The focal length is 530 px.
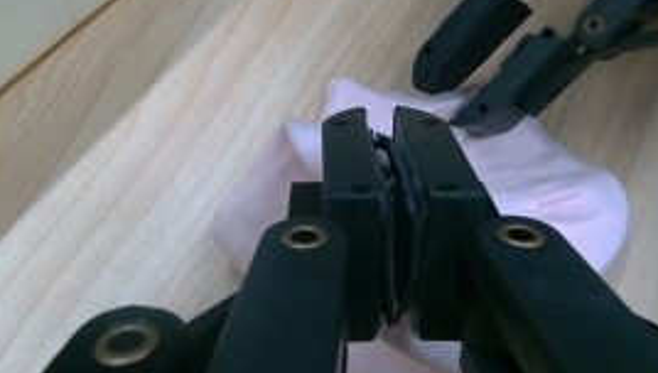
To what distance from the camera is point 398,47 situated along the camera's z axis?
0.668 feet

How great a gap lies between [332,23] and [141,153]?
8.9 cm

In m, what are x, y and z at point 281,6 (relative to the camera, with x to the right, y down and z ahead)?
(-0.019, -0.073, 0.212)

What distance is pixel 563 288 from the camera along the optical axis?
0.206ft

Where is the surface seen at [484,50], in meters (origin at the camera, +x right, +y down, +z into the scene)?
(0.050, -0.044, 0.168)

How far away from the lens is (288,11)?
21.1cm

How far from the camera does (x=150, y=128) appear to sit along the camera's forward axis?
7.12 inches

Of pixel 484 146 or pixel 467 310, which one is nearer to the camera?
pixel 467 310

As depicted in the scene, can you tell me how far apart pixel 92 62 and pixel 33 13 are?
0.03 m

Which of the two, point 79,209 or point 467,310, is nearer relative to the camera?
point 467,310

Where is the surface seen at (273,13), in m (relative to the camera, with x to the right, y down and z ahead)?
(-0.022, -0.069, 0.210)

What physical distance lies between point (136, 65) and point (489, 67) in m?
0.13

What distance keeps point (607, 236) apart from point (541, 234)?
0.08 metres

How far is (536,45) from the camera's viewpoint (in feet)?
0.49

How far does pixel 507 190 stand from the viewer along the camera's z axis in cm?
15.1

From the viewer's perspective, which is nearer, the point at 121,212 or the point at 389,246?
the point at 389,246

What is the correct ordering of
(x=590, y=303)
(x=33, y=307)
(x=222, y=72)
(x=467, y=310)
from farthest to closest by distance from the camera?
1. (x=222, y=72)
2. (x=33, y=307)
3. (x=467, y=310)
4. (x=590, y=303)

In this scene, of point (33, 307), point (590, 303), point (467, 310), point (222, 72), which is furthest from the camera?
point (222, 72)

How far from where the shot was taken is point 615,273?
0.529 ft

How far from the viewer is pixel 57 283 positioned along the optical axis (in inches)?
6.04

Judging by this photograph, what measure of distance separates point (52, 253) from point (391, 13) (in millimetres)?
149

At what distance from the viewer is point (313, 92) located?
0.628ft
